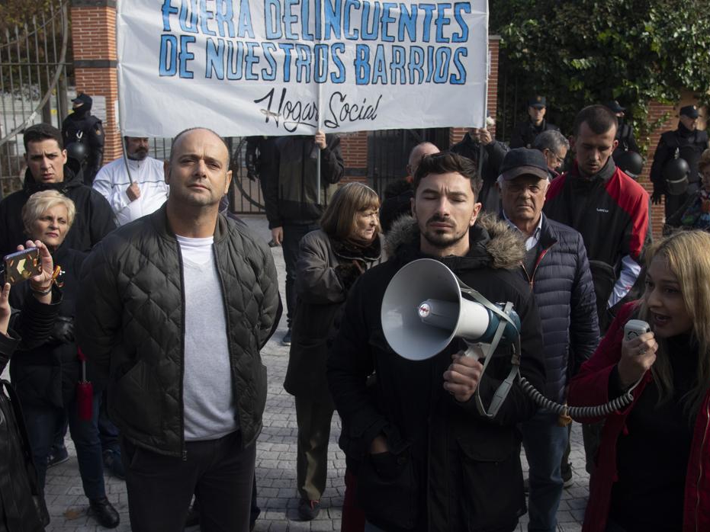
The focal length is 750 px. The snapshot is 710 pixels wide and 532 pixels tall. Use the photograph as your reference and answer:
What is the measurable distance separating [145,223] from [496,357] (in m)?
1.44

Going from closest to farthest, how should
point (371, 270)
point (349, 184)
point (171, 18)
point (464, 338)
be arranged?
point (464, 338), point (371, 270), point (349, 184), point (171, 18)

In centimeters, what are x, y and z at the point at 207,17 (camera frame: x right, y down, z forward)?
(-97, -163, 495)

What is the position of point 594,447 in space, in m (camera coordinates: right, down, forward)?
(0.87, 0.66, 2.74)

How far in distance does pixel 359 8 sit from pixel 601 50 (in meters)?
8.11

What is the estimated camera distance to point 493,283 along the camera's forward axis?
259cm

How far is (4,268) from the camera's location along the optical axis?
2.53m

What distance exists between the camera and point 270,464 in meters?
4.87

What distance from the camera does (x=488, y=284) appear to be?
259cm

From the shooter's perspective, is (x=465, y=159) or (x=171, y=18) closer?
(x=465, y=159)

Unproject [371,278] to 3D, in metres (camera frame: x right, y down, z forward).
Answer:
(0.06, 0.05, 2.72)

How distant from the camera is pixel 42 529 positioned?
9.55ft

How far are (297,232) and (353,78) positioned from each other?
2.20 m

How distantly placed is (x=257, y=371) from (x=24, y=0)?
60.4ft

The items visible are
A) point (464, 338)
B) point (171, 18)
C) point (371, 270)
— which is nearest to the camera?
point (464, 338)

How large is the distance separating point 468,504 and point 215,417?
1.06 meters

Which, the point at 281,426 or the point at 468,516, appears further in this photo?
the point at 281,426

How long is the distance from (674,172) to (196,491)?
9208 millimetres

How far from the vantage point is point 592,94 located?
1242cm

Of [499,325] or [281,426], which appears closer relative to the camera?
[499,325]

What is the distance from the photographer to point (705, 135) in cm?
1080

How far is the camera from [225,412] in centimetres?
298

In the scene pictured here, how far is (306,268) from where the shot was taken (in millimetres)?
3806
